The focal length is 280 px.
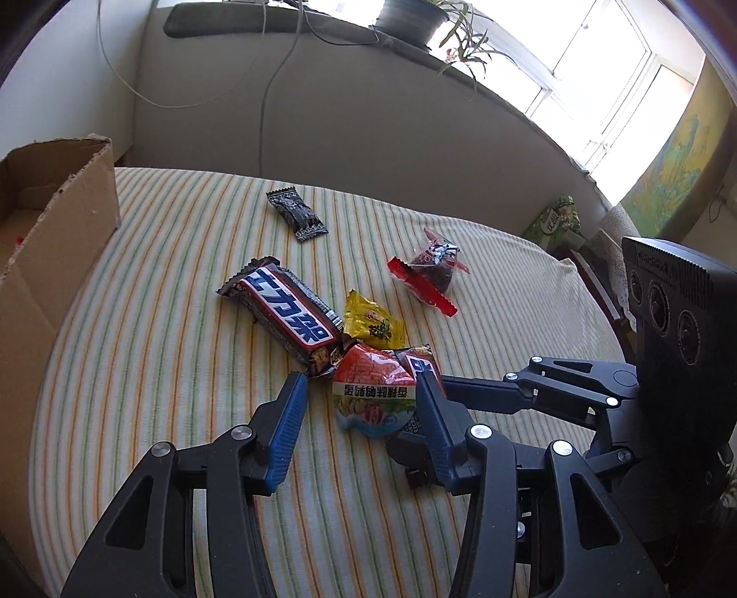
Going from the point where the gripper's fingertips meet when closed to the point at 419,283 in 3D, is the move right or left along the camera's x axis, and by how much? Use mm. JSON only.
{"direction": "right", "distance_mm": 38}

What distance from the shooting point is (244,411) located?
0.379 feet

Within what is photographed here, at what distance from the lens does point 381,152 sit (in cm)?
55.7

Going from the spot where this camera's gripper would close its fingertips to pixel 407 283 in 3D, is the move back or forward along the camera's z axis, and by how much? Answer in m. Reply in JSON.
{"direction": "forward", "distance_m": 0.061}

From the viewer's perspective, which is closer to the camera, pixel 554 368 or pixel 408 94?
pixel 554 368

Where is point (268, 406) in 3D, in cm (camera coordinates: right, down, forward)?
(-3.4, 3.6, 9.3)

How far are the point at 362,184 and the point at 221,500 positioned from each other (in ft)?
2.15

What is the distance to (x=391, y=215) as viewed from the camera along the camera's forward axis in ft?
0.85

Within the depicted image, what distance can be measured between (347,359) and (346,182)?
1.842 feet

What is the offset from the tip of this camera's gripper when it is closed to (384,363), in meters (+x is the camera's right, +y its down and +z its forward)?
(0.011, -0.007, 0.003)

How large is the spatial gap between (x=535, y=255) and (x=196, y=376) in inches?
16.34

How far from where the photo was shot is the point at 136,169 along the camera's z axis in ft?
0.57

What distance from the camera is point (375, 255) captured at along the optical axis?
216 mm

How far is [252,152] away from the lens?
0.49m

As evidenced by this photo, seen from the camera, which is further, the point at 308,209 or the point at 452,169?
the point at 452,169

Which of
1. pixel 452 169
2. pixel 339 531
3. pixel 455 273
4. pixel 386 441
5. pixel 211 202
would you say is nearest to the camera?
pixel 339 531

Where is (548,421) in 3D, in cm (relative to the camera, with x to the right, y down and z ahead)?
(15.0, 9.4, 18.0)

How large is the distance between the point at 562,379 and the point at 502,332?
0.10 meters

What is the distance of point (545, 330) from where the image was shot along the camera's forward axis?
25.3 cm

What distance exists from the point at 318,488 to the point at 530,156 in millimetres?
861

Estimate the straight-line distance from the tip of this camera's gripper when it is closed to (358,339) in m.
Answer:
0.02

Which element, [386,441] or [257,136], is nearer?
[386,441]

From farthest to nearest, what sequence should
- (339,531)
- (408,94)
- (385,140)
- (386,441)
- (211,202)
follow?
(385,140) > (408,94) > (211,202) > (386,441) > (339,531)

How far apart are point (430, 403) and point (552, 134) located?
200.8 cm

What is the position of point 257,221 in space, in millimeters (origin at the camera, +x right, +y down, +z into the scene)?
(-77, -61, 190)

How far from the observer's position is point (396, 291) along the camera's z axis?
201mm

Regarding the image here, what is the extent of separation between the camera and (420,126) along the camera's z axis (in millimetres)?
518
